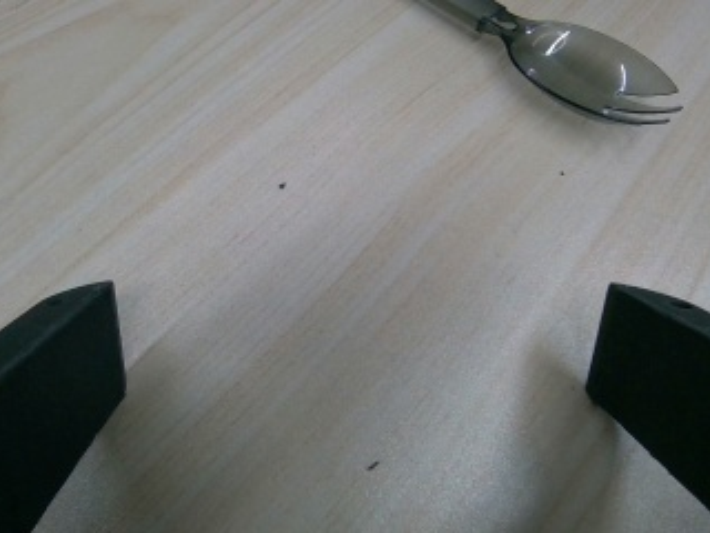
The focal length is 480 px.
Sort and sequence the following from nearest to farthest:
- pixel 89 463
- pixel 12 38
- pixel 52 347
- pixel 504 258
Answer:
pixel 52 347, pixel 89 463, pixel 504 258, pixel 12 38

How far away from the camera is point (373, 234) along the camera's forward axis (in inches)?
4.52

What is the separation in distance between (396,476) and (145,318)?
61mm

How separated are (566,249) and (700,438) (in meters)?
0.054

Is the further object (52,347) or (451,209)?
(451,209)

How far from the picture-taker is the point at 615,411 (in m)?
0.092

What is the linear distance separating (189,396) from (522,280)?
7.7 cm

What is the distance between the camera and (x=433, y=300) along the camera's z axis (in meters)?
0.108

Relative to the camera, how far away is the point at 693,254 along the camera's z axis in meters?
0.119

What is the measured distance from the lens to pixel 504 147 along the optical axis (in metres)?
0.129

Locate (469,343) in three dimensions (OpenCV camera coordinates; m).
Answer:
(0.024, 0.016, 0.105)

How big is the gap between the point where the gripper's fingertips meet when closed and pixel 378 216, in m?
0.021

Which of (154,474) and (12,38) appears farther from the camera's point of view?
(12,38)

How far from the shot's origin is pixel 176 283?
105mm

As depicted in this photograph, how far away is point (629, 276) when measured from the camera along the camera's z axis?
115mm

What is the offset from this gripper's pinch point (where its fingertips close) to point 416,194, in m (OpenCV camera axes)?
(0.015, -0.025, 0.007)

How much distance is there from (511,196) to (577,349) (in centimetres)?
4.0

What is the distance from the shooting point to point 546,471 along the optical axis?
9.5cm

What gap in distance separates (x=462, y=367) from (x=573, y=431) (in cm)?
2.4

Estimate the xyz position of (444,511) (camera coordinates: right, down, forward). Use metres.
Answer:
(0.016, 0.045, 0.090)

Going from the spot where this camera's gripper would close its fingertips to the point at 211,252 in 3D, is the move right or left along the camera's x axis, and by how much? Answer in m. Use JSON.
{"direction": "left", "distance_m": 0.033}

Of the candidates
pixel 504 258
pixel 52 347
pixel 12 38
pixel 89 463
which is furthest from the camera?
pixel 12 38

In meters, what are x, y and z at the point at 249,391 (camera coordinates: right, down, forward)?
(-0.022, 0.025, 0.096)

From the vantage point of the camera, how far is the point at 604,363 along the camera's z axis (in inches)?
3.52

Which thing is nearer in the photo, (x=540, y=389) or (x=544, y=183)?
(x=540, y=389)

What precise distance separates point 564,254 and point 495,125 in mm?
40

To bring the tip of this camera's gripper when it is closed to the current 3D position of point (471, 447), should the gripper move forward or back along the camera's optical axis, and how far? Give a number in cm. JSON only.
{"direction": "back", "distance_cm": 1.8}
